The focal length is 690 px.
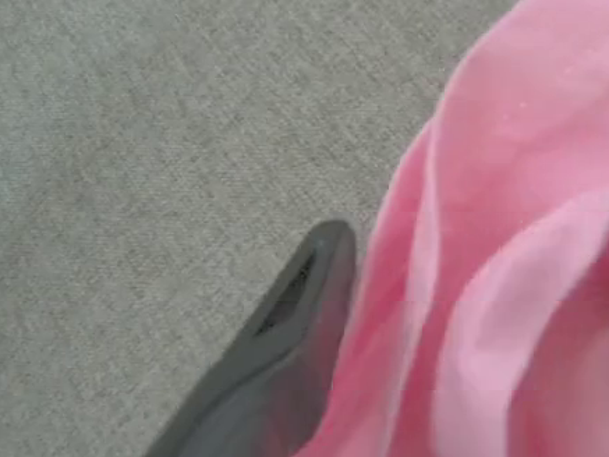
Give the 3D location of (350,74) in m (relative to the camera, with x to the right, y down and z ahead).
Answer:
(0.010, -0.034, 0.153)

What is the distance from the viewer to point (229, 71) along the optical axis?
0.169 m

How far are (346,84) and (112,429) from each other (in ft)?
0.290

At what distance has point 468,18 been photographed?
0.144 m

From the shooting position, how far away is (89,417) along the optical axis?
0.165m

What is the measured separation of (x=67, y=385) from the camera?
17.0cm

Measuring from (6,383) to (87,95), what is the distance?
0.232 ft

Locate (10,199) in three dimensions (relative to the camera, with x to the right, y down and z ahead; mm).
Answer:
(-70, -7, 194)

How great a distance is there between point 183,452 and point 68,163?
12.5 cm

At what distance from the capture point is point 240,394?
0.082 metres

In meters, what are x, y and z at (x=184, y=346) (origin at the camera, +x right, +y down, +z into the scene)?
(-0.024, 0.024, 0.156)

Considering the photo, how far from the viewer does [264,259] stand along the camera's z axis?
15.1cm

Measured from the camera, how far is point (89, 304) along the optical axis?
17.2 centimetres

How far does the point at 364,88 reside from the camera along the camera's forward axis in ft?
0.495

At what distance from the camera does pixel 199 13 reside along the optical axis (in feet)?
0.585
